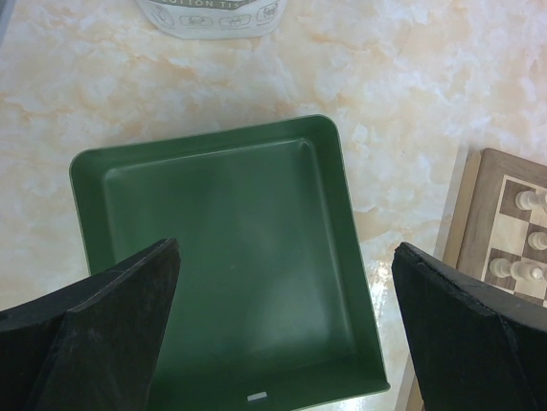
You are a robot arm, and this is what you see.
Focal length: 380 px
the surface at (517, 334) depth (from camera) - 3 inches.
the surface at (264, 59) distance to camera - 13 inches.
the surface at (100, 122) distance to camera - 12 inches.
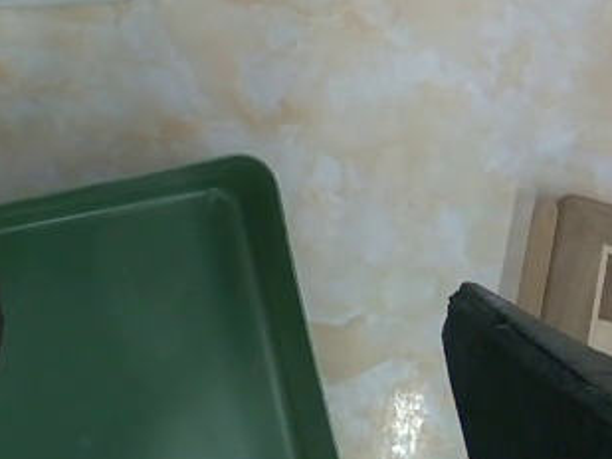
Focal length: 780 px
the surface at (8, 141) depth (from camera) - 13 inches.
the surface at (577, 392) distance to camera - 4 inches.
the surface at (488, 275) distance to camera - 15 inches.
